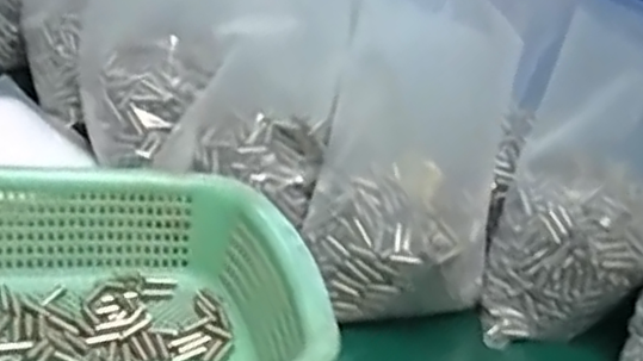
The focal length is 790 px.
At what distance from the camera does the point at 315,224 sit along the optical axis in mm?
528

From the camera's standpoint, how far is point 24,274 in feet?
1.689

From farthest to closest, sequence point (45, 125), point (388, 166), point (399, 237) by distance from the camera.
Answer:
point (45, 125), point (388, 166), point (399, 237)

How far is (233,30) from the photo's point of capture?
0.553m

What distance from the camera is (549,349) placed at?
560 mm

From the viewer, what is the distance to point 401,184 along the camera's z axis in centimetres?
54.0

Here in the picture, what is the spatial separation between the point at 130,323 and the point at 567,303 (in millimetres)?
287

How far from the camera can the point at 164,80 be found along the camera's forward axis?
0.654 metres

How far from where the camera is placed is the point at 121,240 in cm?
53.0

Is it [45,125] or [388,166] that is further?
[45,125]

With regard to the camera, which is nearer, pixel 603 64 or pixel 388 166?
pixel 603 64

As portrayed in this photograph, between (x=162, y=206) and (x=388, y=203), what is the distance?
5.94 inches

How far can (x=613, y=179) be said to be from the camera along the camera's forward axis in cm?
55.9

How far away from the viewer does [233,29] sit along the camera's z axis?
1.812ft

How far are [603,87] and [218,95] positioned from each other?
10.21 inches

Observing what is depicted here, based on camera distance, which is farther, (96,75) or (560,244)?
(96,75)

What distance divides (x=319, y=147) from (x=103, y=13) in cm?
24.1

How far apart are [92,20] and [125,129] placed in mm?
111

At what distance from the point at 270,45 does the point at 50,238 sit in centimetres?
19.5

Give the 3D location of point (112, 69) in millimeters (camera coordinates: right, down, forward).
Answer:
(-172, -92, 652)

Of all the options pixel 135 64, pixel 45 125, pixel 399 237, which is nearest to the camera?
pixel 399 237

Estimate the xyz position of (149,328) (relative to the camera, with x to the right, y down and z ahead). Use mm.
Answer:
(-105, 90, 485)

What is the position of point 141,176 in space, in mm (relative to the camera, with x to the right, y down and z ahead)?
(-119, -2, 524)
